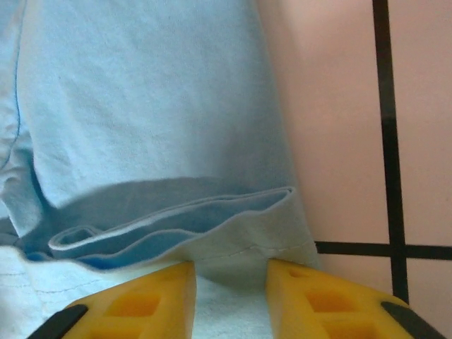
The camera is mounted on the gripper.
To get the blue cloth at pixel (x=145, y=153) straight ahead of the gripper, up or down in its camera view? Up
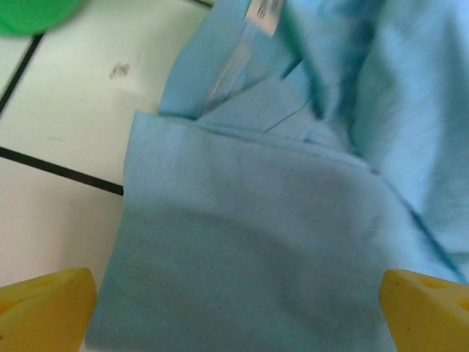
To get the green basket at pixel (x=23, y=17) straight ahead of the gripper, up or down in its camera view? Up
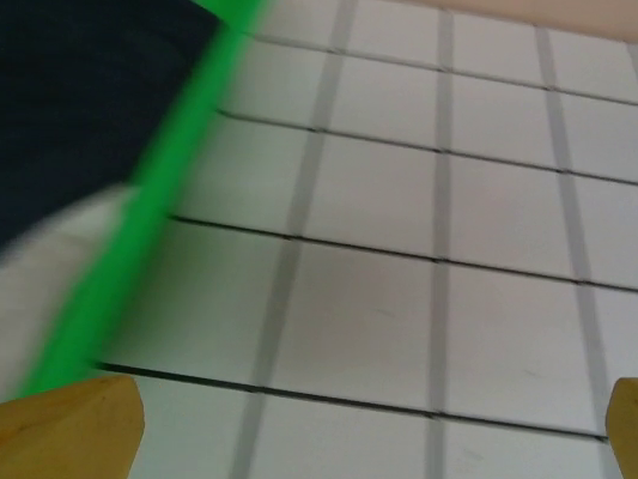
To get the cloth at pixel (x=97, y=38) straight ahead of the gripper, up or down in its camera view? Up
